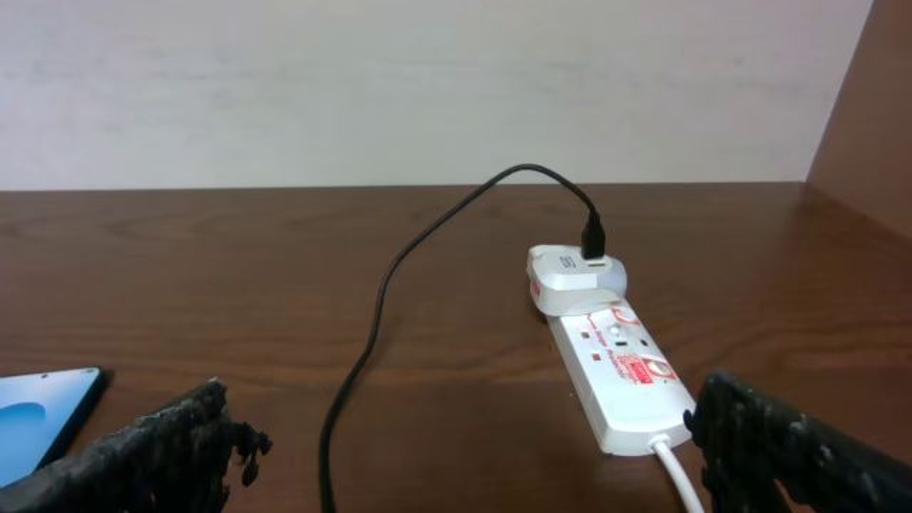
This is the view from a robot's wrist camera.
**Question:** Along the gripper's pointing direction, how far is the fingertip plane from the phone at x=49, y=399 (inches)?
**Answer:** Around 6.2 inches.

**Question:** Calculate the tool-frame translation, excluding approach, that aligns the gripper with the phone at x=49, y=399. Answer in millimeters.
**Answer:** Left by 263 millimeters, down by 139 millimeters.

